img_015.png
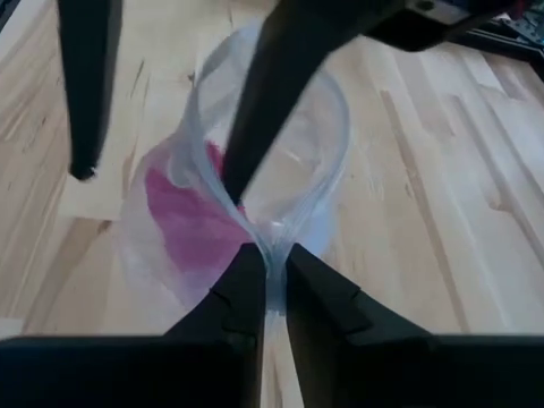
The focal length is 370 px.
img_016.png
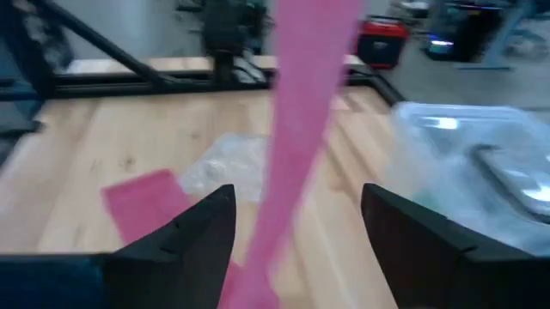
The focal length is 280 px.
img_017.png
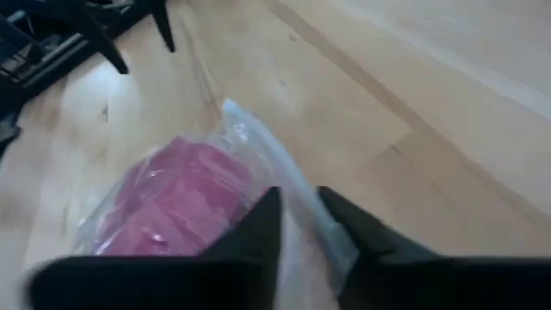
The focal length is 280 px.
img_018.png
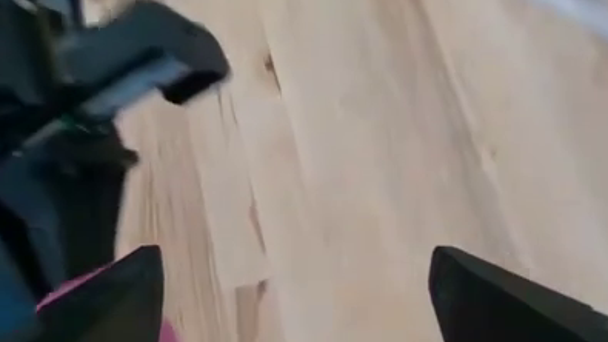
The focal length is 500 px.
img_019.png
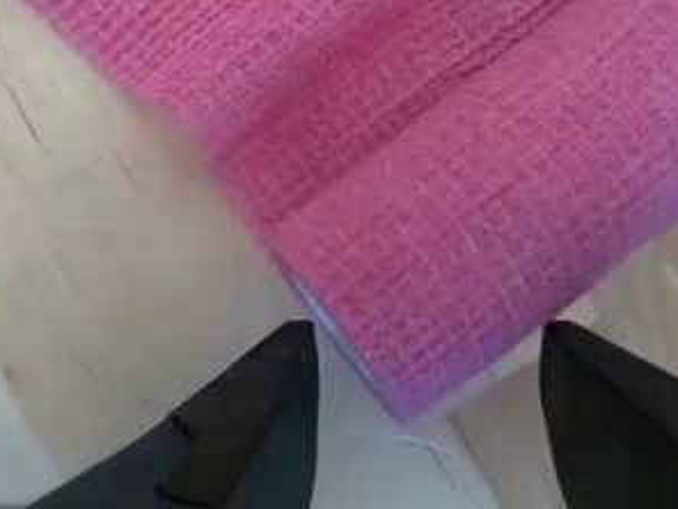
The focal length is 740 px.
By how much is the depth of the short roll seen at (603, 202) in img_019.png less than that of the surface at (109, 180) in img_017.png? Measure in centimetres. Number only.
16.3
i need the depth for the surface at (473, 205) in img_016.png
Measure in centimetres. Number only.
23.2
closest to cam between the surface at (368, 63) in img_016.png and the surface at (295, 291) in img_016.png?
surface at (295, 291) in img_016.png
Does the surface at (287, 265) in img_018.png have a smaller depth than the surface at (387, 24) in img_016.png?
Yep.
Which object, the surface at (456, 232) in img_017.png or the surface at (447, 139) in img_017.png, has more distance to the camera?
surface at (447, 139) in img_017.png
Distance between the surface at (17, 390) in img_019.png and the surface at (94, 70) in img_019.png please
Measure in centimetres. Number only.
4.9
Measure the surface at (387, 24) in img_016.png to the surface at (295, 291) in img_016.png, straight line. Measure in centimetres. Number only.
260.6
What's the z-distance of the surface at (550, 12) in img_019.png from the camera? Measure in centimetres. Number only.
11.3
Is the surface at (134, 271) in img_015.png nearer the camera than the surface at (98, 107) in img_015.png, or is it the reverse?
surface at (98, 107) in img_015.png
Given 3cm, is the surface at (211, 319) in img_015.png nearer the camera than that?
Nope.
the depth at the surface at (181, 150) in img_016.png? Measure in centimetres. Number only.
48.2
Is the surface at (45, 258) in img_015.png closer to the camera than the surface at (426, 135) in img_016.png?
Yep.
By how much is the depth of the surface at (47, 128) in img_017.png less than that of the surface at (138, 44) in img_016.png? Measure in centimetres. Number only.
223.8
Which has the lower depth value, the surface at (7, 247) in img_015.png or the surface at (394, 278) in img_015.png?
surface at (7, 247) in img_015.png
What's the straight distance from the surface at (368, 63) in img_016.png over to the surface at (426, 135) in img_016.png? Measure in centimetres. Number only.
248.1
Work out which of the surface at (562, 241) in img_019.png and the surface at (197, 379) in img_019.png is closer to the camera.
surface at (562, 241) in img_019.png
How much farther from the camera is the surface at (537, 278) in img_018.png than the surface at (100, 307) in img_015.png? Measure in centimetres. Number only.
11.1
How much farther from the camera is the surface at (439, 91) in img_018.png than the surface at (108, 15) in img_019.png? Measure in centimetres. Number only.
27.3
